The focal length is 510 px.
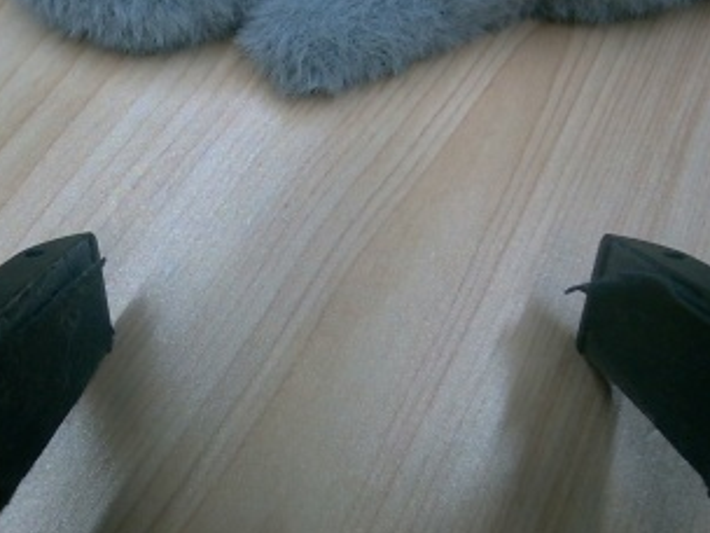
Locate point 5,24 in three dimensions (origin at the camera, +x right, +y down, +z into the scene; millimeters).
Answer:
(-89, -62, 121)

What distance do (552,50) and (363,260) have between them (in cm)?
7.7

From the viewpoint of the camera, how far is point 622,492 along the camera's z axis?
9.1 cm

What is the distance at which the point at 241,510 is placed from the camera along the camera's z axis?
0.083m

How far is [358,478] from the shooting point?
88 mm

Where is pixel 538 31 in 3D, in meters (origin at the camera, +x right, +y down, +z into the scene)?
(0.047, -0.060, 0.134)

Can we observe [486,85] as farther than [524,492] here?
Yes

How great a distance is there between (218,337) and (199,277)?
13mm

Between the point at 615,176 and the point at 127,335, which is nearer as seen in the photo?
the point at 127,335

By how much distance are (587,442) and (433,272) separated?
0.135ft

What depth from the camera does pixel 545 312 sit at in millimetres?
103

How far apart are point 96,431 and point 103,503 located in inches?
0.48

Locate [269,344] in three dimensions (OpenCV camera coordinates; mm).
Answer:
(-16, 15, 95)

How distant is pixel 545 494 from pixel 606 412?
0.063ft

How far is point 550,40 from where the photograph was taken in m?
0.133

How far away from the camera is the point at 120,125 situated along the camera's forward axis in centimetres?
11.2

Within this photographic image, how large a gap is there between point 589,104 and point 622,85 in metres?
0.011

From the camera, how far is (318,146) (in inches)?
4.49

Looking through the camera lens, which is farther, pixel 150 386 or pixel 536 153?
pixel 536 153

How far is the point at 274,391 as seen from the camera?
92mm

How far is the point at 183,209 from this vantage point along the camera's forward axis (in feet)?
0.344
